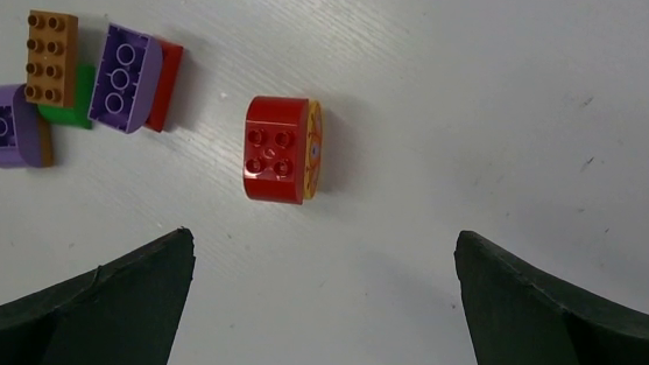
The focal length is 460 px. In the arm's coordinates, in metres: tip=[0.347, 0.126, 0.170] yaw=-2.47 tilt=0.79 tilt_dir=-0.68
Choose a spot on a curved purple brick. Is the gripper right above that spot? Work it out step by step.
Curved purple brick: at (14, 125)
Going straight down, the gripper lands at: (383, 187)
Offset right in the picture ≈ -0.259 m
Offset up in the picture ≈ 0.041 m
Picture right, in the arm's axes = (cos(yaw), sin(yaw)) = (cos(-2.47), sin(-2.47)) = (-0.783, -0.622)
Picture up, in the arm's axes = (-sin(yaw), cos(yaw)) = (0.622, -0.783)
Move = offset right × picture right + offset up × picture up = -0.259 × (-0.783, -0.622) + 0.041 × (0.622, -0.783) = (0.228, 0.129) m
Goal = tip + move = (0.347, 0.126) + (0.228, 0.129) = (0.575, 0.255) m
Distance to move = √(0.228² + 0.129²) = 0.262 m
Lined up (within 0.02 m)? 0.262 ≥ 0.02, so no
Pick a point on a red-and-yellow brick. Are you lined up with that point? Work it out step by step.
Red-and-yellow brick: at (281, 149)
Going straight down, the gripper lands at: (383, 187)
Offset right in the picture ≈ -0.051 m
Offset up in the picture ≈ 0.025 m
Picture right, in the arm's axes = (cos(yaw), sin(yaw)) = (cos(-2.47), sin(-2.47)) = (-0.783, -0.622)
Picture up, in the arm's axes = (-sin(yaw), cos(yaw)) = (0.622, -0.783)
Move = offset right × picture right + offset up × picture up = -0.051 × (-0.783, -0.622) + 0.025 × (0.622, -0.783) = (0.055, 0.012) m
Goal = tip + move = (0.347, 0.126) + (0.055, 0.012) = (0.402, 0.138) m
Distance to move = √(0.055² + 0.012²) = 0.056 m
Lined up (within 0.02 m)? 0.056 ≥ 0.02, so no
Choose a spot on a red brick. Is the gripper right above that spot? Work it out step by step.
Red brick: at (163, 83)
Going straight down, the gripper lands at: (383, 187)
Offset right in the picture ≈ -0.147 m
Offset up in the picture ≈ 0.069 m
Picture right, in the arm's axes = (cos(yaw), sin(yaw)) = (cos(-2.47), sin(-2.47)) = (-0.783, -0.622)
Picture up, in the arm's axes = (-sin(yaw), cos(yaw)) = (0.622, -0.783)
Move = offset right × picture right + offset up × picture up = -0.147 × (-0.783, -0.622) + 0.069 × (0.622, -0.783) = (0.158, 0.037) m
Goal = tip + move = (0.347, 0.126) + (0.158, 0.037) = (0.505, 0.163) m
Distance to move = √(0.158² + 0.037²) = 0.162 m
Lined up (within 0.02 m)? 0.162 ≥ 0.02, so no
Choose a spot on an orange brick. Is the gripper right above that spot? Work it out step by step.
Orange brick: at (51, 56)
Going straight down, the gripper lands at: (383, 187)
Offset right in the picture ≈ -0.226 m
Offset up in the picture ≈ 0.087 m
Picture right, in the arm's axes = (cos(yaw), sin(yaw)) = (cos(-2.47), sin(-2.47)) = (-0.783, -0.622)
Picture up, in the arm's axes = (-sin(yaw), cos(yaw)) = (0.622, -0.783)
Move = offset right × picture right + offset up × picture up = -0.226 × (-0.783, -0.622) + 0.087 × (0.622, -0.783) = (0.231, 0.072) m
Goal = tip + move = (0.347, 0.126) + (0.231, 0.072) = (0.578, 0.198) m
Distance to move = √(0.231² + 0.072²) = 0.242 m
Lined up (within 0.02 m)? 0.242 ≥ 0.02, so no
